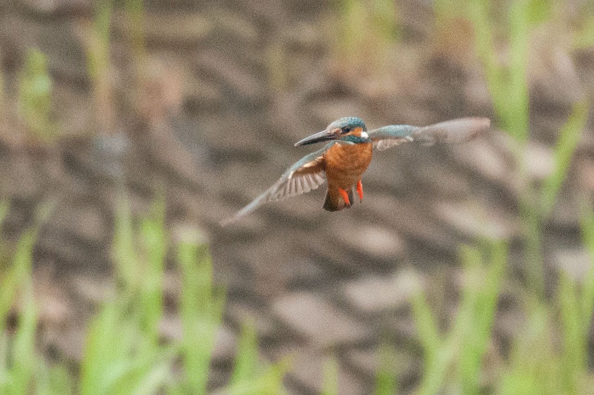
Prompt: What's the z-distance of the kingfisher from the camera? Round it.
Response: Looks like 95 cm.

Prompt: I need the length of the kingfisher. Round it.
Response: It comes to about 24 cm.

